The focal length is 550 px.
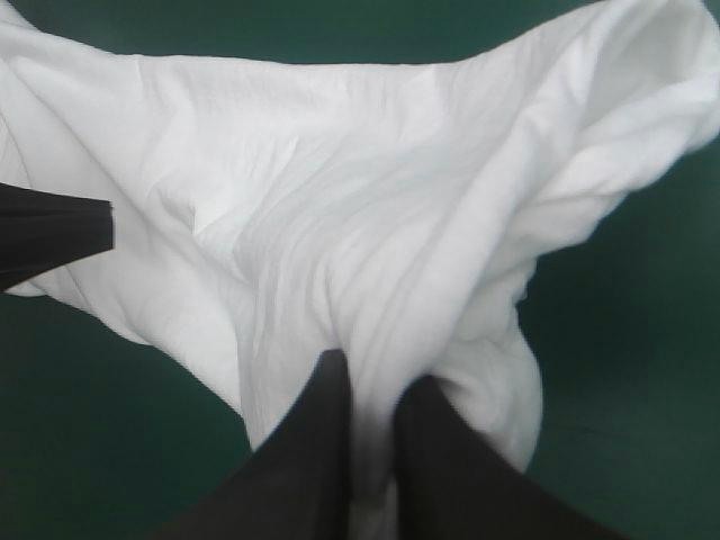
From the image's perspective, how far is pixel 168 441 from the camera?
12.53 inches

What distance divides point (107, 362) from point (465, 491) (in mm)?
326

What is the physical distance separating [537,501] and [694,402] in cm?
14.3

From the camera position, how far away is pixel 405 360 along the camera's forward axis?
100mm

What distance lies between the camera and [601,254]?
193 mm

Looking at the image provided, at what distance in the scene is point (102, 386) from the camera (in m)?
0.349

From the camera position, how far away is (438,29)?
0.225 metres

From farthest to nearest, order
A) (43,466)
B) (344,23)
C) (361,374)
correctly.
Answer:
(43,466)
(344,23)
(361,374)

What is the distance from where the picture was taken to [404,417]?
9.0 cm

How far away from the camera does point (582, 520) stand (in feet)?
0.204

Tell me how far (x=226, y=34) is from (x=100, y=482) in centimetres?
28.2

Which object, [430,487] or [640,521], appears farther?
[640,521]

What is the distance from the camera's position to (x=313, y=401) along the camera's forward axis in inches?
3.73

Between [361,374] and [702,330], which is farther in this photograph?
[702,330]

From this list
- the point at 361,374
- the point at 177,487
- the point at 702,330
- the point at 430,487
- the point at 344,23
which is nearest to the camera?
the point at 430,487

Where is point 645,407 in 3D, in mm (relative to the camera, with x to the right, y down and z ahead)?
(95, 55, 187)

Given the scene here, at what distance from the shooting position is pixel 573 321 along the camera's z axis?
7.82 inches

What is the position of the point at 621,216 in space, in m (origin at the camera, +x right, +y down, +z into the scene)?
(0.089, -0.009, 0.189)

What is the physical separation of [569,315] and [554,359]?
0.017 metres

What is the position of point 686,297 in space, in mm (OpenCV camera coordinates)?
(105, 17, 180)

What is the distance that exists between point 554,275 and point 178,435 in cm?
22.6

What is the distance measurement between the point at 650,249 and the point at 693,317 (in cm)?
2.5
